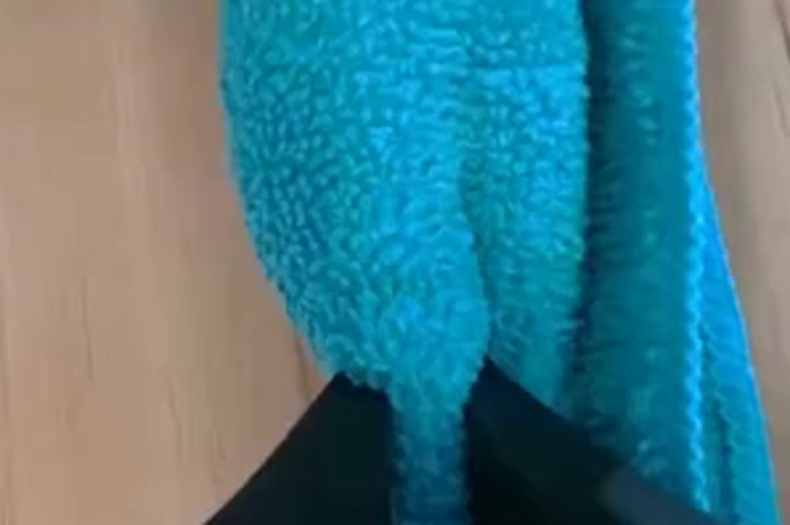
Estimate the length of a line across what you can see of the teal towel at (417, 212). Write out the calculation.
Actual size: about 5.2 cm
Endpoints: (252, 236), (703, 171)
Apparent size = sqrt((703 - 252)^2 + (236 - 171)^2) = 456 px
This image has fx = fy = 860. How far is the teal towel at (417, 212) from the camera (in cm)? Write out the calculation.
Depth = focal length * actual size / apparent size = 860 * 5.2 / 456 = 9.8 cm
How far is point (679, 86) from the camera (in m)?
0.099
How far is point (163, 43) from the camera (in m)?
0.153
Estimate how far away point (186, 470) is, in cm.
14.2
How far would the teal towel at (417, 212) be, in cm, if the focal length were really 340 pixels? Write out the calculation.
Depth = focal length * actual size / apparent size = 340 * 5.2 / 456 = 3.9 cm
